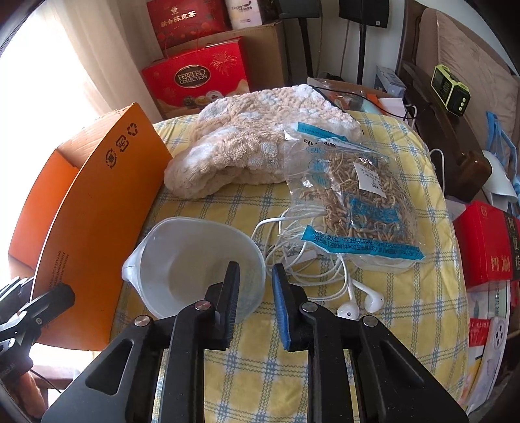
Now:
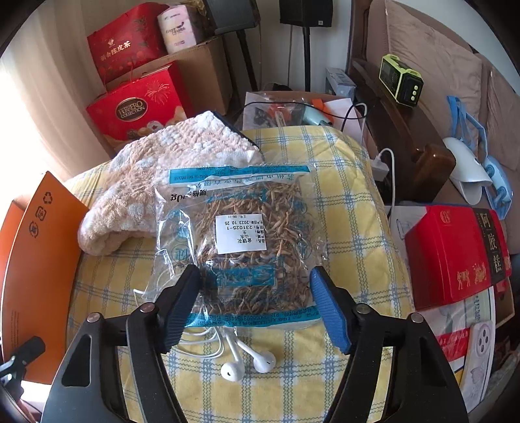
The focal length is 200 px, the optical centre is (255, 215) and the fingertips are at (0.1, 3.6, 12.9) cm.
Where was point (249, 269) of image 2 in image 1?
[381, 209]
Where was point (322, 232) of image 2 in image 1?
[409, 199]
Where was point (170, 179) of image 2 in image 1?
[298, 128]
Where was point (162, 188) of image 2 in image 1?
[293, 134]
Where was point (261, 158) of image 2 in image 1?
[362, 133]
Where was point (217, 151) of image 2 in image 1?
[327, 118]
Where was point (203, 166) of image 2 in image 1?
[320, 126]
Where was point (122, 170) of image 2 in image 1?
[219, 119]
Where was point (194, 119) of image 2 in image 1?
[292, 88]
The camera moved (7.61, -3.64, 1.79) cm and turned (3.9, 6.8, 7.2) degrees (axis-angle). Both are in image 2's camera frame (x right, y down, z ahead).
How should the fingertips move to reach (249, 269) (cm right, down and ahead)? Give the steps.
In image 1: (381, 209)
Lens distortion: too large to triangulate
Depth ≈ 10.9 cm
Right of the camera = (x - centre x) × depth / focal length = (249 - 255) × 10.9 / 200 = -0.3 cm
Down from the camera = (y - centre y) × depth / focal length = (269 - 215) × 10.9 / 200 = 2.9 cm
From the fingertips = (right, down, depth) - fingertips = (-0.3, 2.9, 10.9) - (0.1, 3.6, 12.9) = (-0.4, -0.7, -2.0) cm
Is that point where the fingertips would close? maybe
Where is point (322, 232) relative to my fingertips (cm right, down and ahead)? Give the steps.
In image 1: (409, 199)
Lens distortion: too large to triangulate
Depth ≈ 15.8 cm
Right of the camera ≈ 5.6 cm
Down from the camera ≈ 1.4 cm
From the fingertips = (right, down, depth) - fingertips = (5.6, 1.4, 15.8) - (0.1, 3.6, 12.9) = (5.5, -2.2, 2.9) cm
Is that point where the fingertips would close? no
